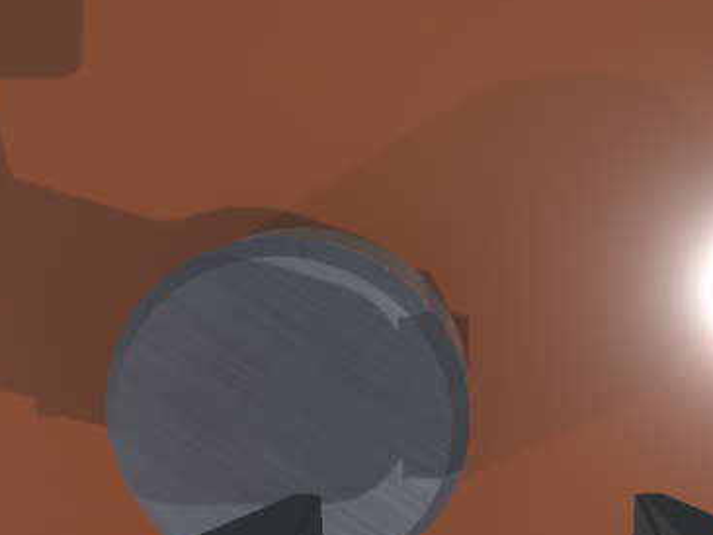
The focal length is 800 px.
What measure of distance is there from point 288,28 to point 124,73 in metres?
0.04

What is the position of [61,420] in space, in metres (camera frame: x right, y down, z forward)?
(-0.080, 0.042, 0.228)

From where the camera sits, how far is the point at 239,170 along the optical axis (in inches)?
8.39

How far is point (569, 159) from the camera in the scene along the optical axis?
202 millimetres

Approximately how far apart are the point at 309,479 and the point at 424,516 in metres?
0.03

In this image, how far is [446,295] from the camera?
0.690ft

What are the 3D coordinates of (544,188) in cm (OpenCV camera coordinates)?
(4.8, -2.0, 20.4)

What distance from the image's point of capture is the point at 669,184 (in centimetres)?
19.9

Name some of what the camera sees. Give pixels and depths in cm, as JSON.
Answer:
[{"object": "can", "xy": [293, 393], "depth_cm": 18.2}]

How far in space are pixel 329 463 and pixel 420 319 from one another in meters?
0.04

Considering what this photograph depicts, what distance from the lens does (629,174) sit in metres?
0.20

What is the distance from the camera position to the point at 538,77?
20.1 cm

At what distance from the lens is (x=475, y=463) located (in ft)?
0.70

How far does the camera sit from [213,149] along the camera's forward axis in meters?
0.21
